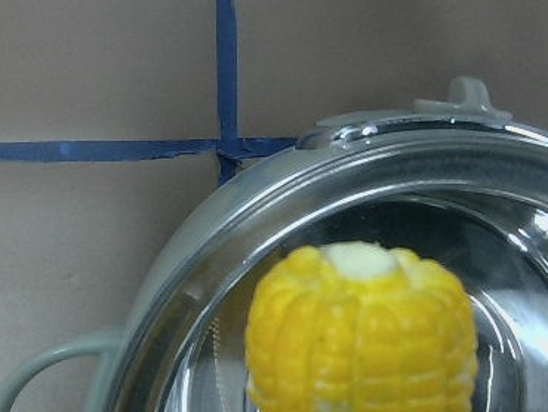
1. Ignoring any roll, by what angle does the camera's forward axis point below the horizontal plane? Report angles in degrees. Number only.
83
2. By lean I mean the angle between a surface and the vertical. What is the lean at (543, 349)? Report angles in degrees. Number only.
46
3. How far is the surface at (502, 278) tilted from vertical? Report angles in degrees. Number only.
57
